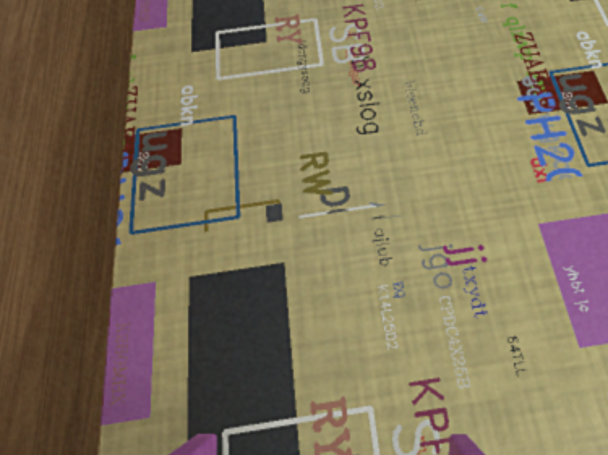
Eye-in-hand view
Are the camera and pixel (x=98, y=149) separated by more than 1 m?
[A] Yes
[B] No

B

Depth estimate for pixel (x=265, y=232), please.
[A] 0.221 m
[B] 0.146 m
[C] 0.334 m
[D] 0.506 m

C

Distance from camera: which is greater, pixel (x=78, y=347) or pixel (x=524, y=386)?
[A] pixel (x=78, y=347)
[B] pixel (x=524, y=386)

A

